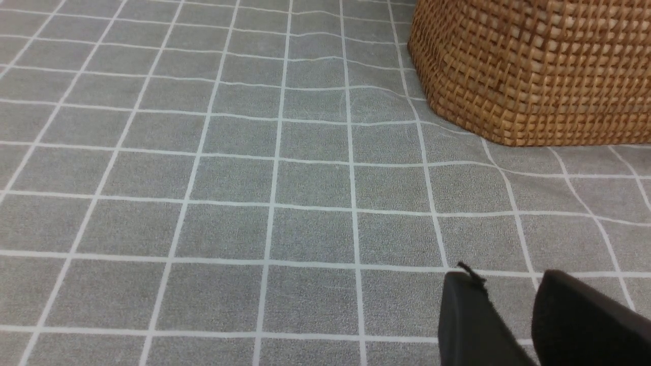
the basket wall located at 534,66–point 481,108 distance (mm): 43
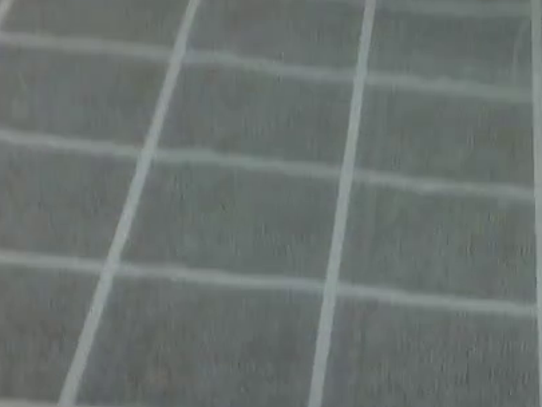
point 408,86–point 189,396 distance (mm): 115
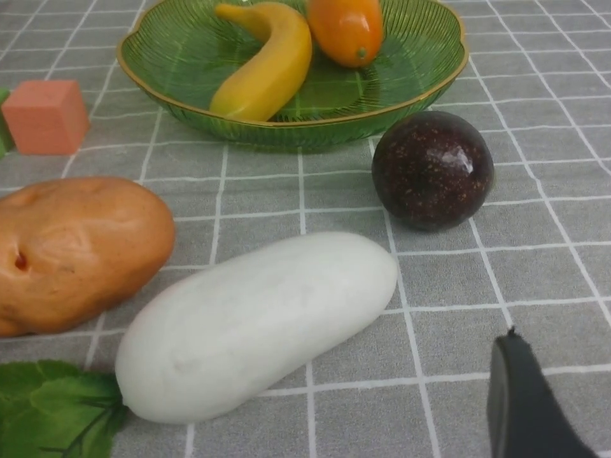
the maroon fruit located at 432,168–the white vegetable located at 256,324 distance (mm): 125
